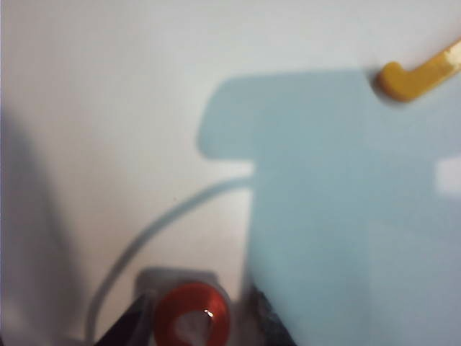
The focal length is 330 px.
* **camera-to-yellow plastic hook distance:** 8.8 cm.
